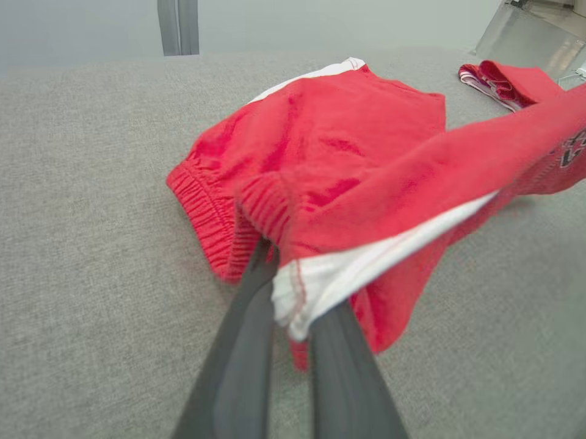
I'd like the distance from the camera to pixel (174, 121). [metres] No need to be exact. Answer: Approximately 0.24 metres.
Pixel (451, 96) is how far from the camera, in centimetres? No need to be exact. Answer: 38 centimetres, roughly.
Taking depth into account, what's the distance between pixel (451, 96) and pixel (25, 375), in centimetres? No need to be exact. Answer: ~47 centimetres
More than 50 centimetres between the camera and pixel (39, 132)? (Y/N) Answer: N
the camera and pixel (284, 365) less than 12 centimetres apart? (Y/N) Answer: N
